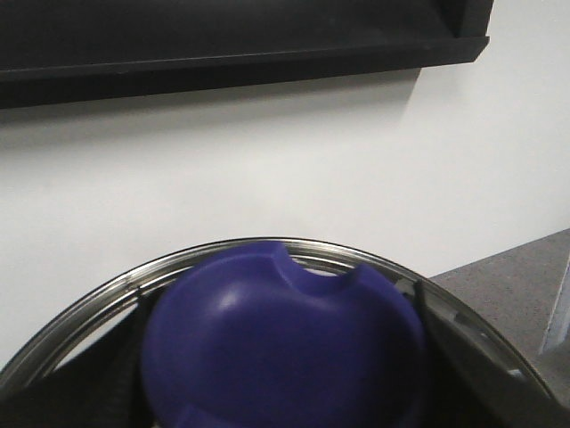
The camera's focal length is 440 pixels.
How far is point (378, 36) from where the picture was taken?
About 36 cm
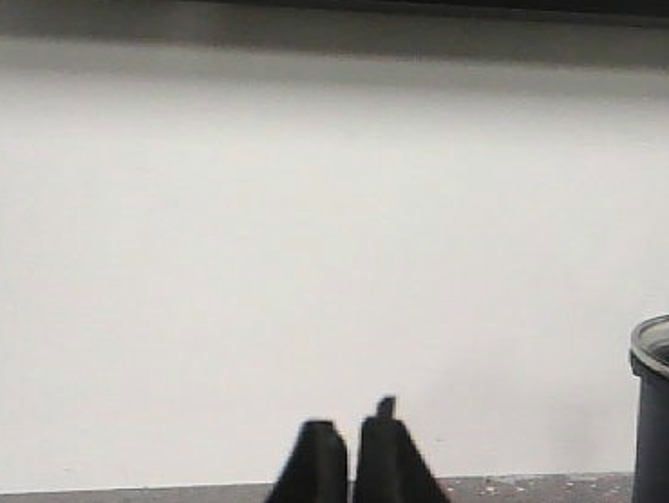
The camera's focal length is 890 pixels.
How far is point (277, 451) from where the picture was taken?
About 58 cm
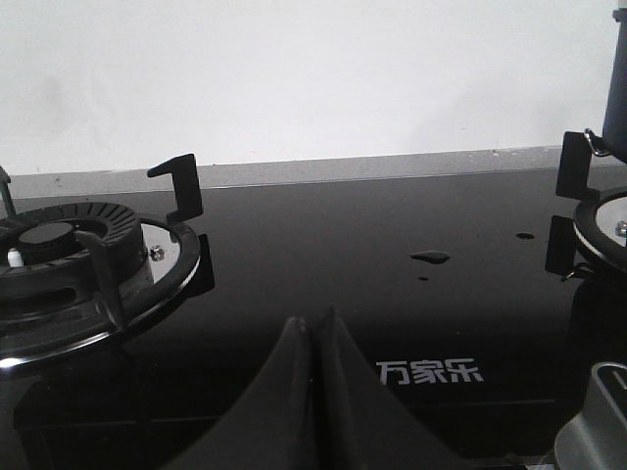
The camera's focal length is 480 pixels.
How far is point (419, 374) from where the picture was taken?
About 23 cm
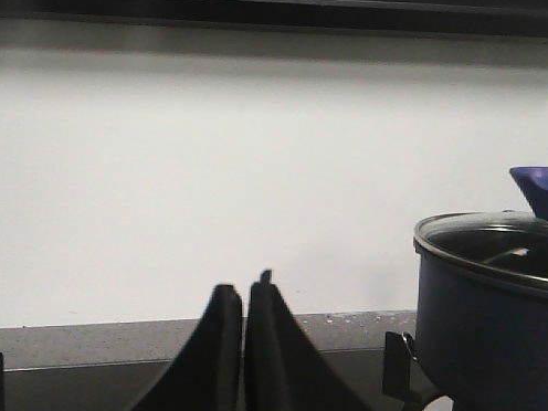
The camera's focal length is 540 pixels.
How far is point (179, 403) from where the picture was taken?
About 7 cm
